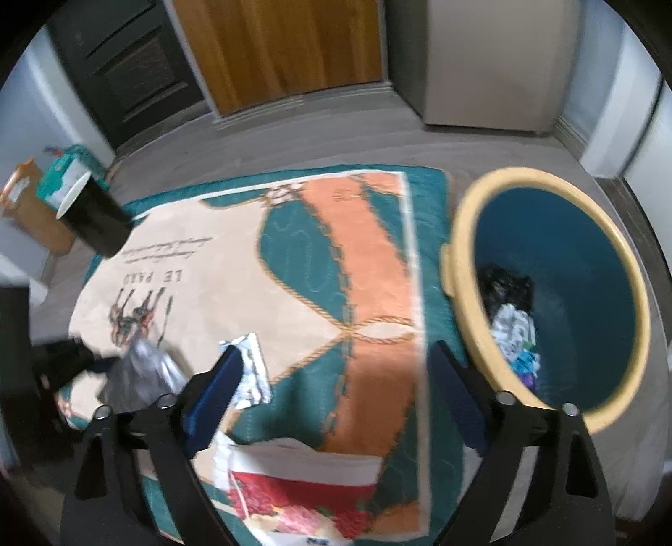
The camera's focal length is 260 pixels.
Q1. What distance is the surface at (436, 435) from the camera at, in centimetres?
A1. Approx. 14 centimetres

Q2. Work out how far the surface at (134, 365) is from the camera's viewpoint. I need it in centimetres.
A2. Approx. 16 centimetres

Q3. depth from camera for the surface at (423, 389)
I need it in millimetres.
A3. Approx. 159 millimetres

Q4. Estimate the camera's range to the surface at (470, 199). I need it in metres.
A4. Approx. 0.19 metres

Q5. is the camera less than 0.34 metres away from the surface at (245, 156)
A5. No

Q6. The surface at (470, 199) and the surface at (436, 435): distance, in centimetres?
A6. Approx. 19 centimetres

